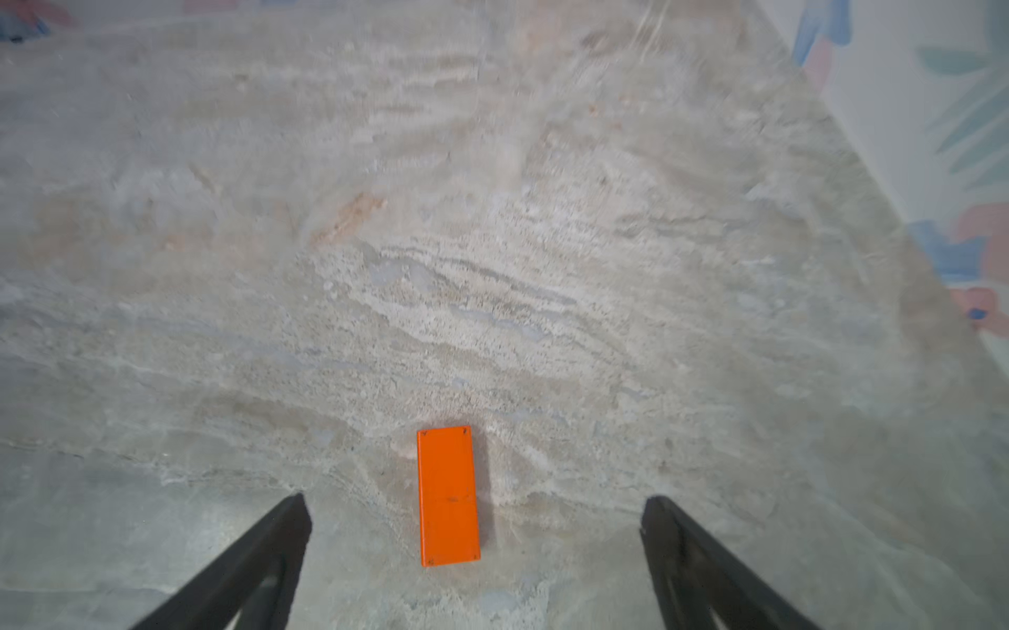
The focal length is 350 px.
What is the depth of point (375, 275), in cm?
23.1
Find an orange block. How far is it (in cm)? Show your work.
Location: (450, 528)
Opposite edges: (419, 498), (475, 494)
Apparent size = sqrt((475 - 419)^2 + (498 - 494)^2) = 56 px
Actual size ≈ 2.8 cm
Distance = focal length * actual size / apparent size = 350 * 2.8 / 56 = 17.5 cm
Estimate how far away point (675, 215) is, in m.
0.259
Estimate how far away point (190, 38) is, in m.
0.282
